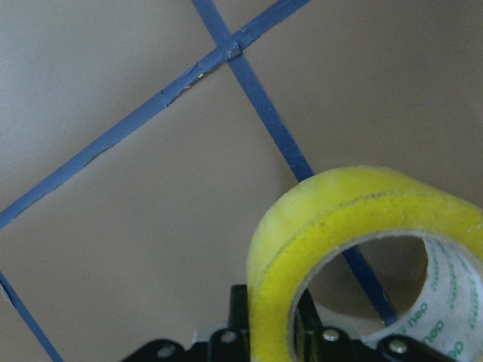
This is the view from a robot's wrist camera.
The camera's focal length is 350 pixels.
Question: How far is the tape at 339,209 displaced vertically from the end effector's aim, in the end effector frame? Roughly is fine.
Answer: A correction of 0.05 m up.

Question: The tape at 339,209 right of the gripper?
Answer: yes

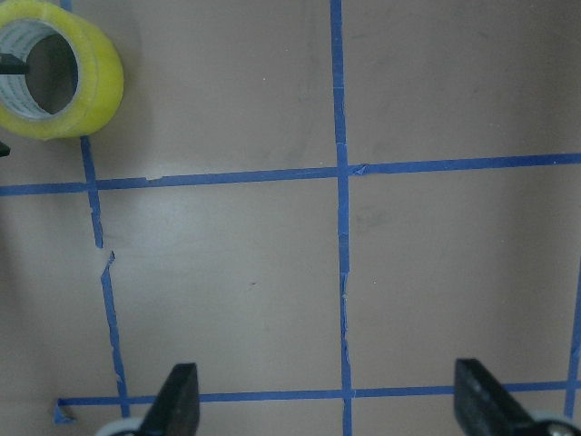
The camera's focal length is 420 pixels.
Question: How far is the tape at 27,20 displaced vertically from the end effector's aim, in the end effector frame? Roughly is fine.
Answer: A correction of 0.20 m up.

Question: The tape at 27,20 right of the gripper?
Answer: no

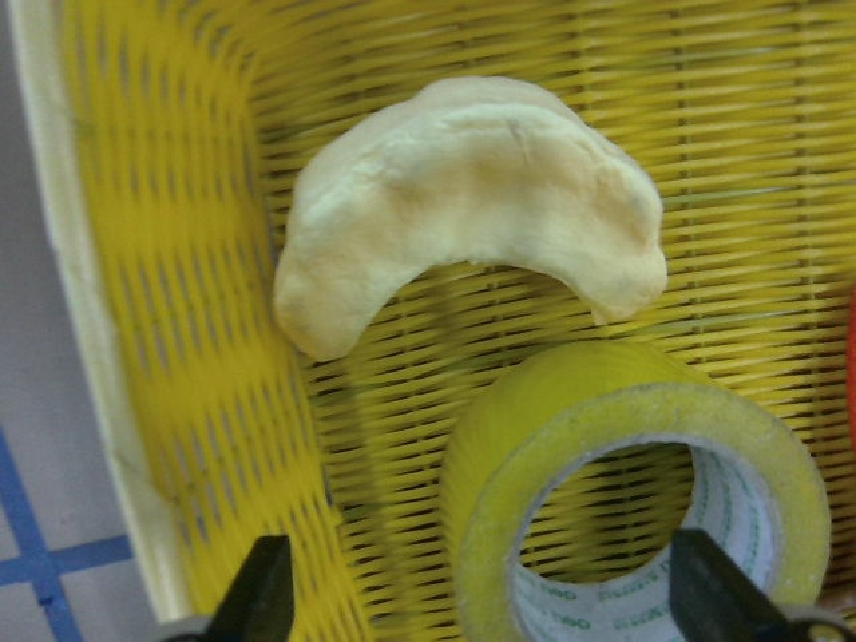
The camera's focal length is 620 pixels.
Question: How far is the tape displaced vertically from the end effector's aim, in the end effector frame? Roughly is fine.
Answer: A correction of 0.04 m up.

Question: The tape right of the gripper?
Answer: yes

